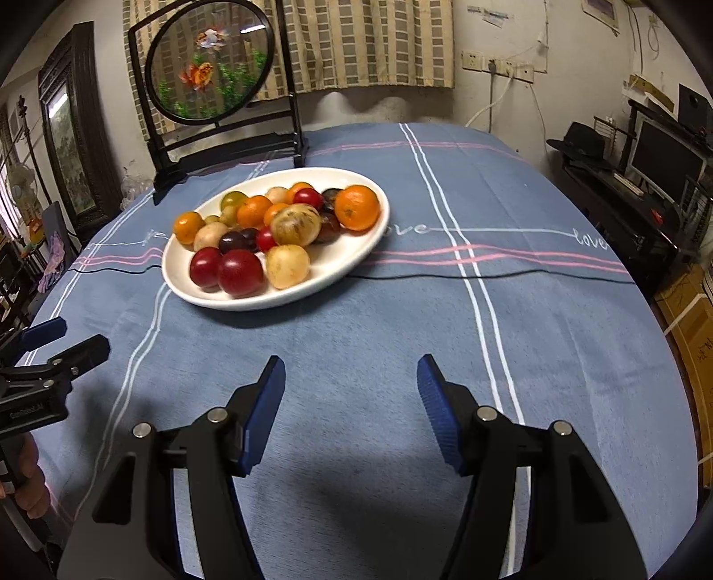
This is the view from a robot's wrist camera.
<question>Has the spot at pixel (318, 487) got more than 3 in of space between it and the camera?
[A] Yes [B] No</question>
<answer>A</answer>
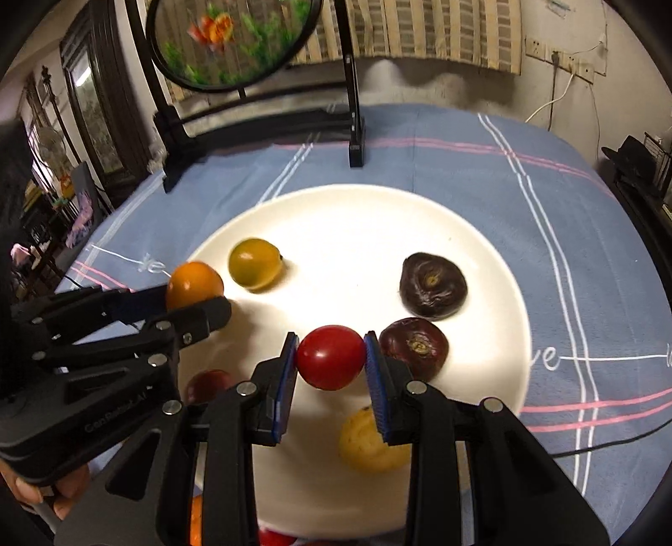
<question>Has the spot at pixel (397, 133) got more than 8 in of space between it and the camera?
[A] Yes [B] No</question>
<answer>A</answer>
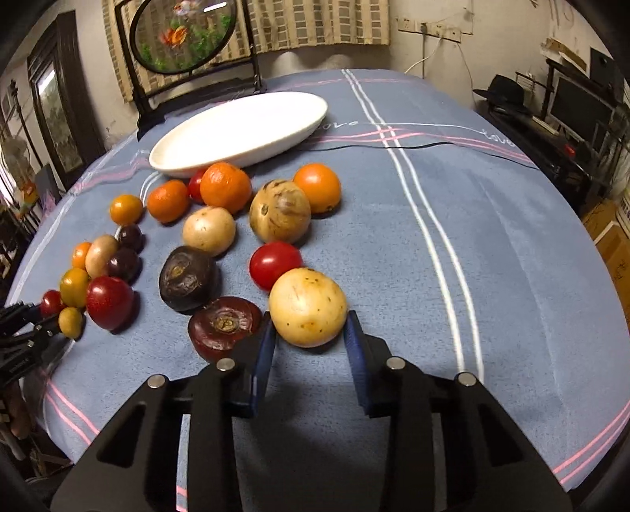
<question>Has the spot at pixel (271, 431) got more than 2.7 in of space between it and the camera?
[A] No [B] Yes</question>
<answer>B</answer>
